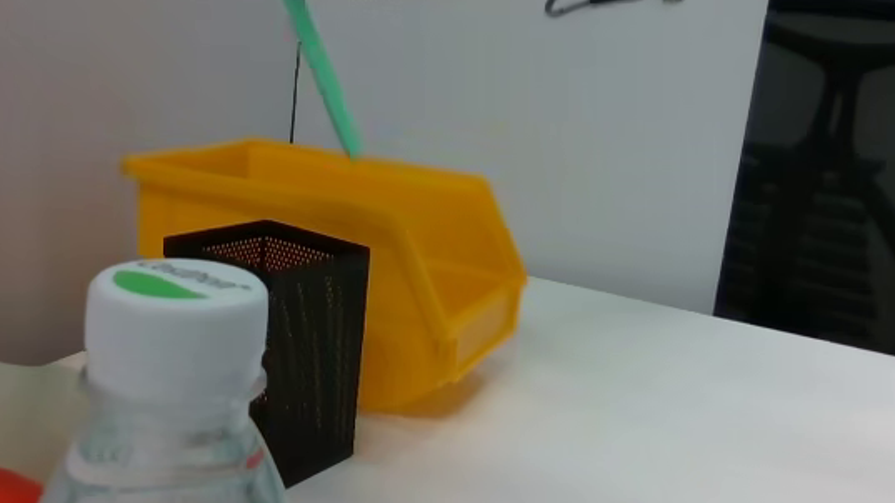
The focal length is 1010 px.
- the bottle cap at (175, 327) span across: 31 mm
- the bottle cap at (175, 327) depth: 170 mm
